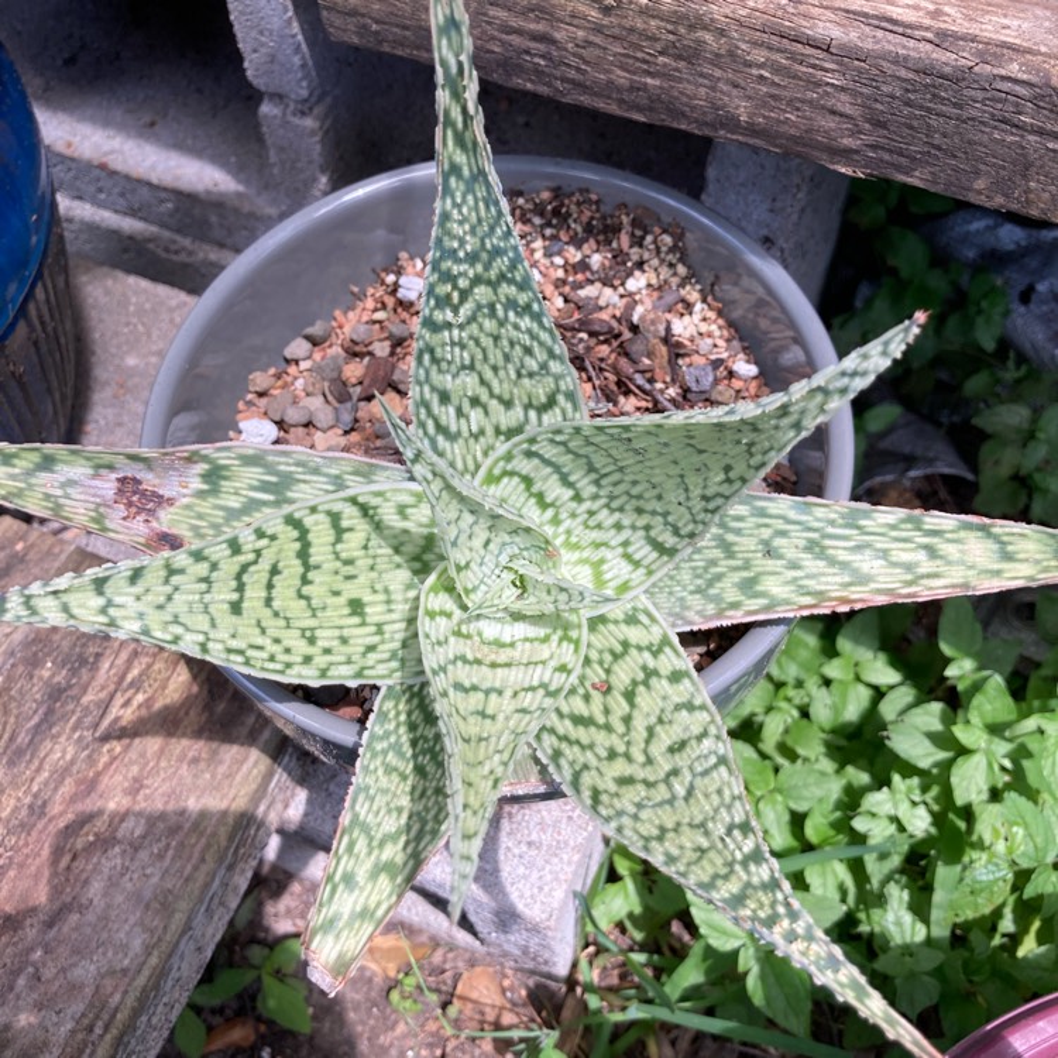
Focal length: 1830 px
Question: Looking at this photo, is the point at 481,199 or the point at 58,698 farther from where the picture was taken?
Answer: The point at 58,698 is further.

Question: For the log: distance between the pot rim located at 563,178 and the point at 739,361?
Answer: I get 10 centimetres.

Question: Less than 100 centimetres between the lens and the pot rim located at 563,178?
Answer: yes

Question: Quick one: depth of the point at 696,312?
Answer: Its depth is about 69 centimetres.

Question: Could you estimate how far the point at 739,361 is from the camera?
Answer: Around 67 centimetres.

